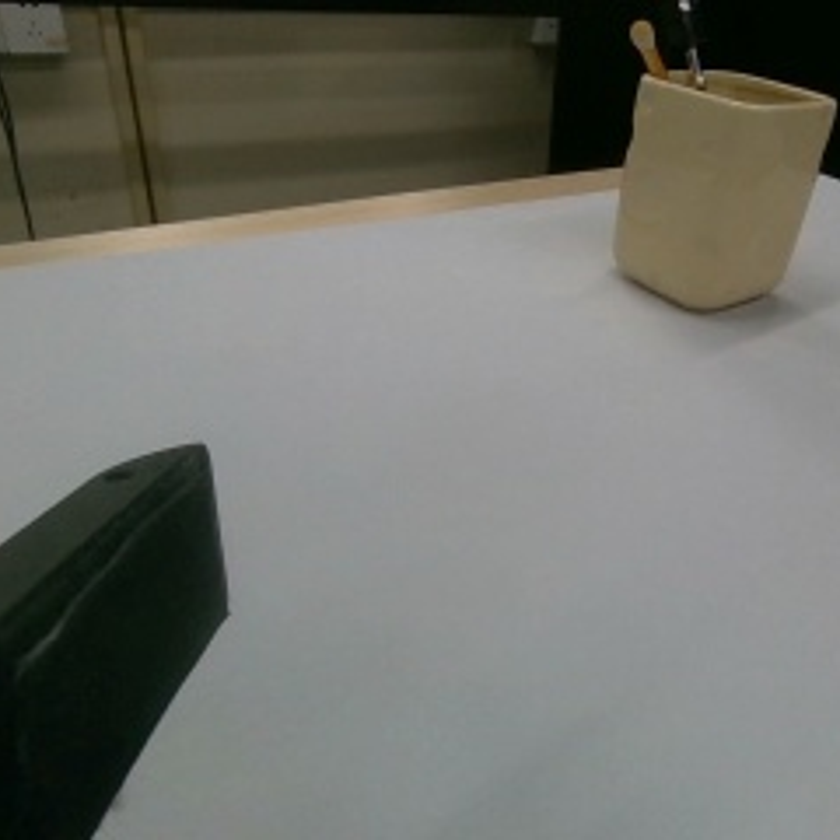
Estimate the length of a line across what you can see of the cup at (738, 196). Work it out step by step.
True size ≈ 9.8 cm
Edge pixels: (623, 168), (803, 213)
Size in pixels = √((803 − 623)² + (213 − 168)²) = 186 px
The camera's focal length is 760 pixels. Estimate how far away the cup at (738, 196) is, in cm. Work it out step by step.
Depth = focal length × true size ÷ size in pixels = 760 × 9.8 ÷ 186 = 40.0 cm
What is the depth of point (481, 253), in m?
0.458
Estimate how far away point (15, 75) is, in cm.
120.0
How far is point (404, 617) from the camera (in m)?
0.221
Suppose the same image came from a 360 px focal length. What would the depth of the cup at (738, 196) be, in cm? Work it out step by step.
Depth = focal length × true size ÷ size in pixels = 360 × 9.8 ÷ 186 = 19.0 cm
